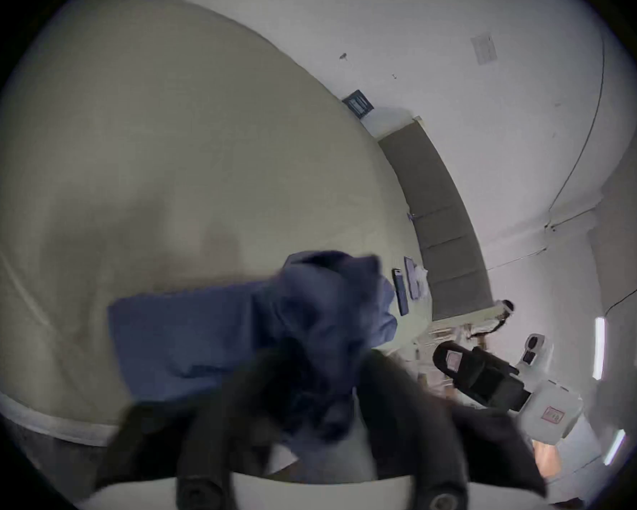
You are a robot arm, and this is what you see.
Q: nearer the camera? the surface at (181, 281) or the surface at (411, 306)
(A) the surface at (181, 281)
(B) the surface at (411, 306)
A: (A)
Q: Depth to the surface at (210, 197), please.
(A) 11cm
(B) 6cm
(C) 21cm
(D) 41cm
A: (C)
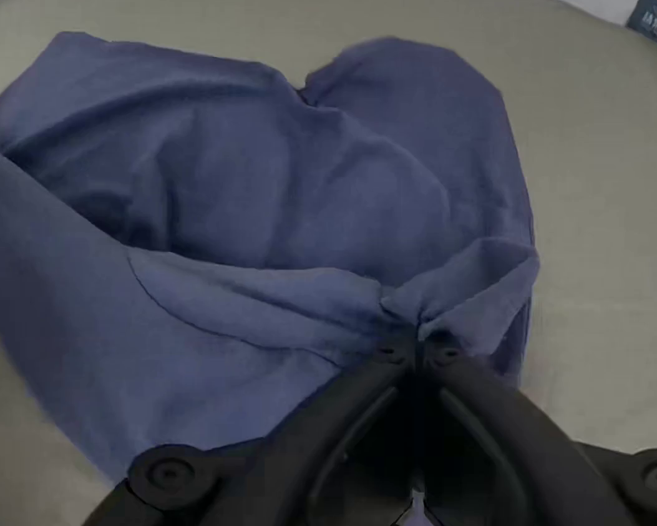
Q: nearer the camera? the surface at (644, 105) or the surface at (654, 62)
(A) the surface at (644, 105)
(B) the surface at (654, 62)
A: (A)
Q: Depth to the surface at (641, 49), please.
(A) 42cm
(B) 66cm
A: (A)
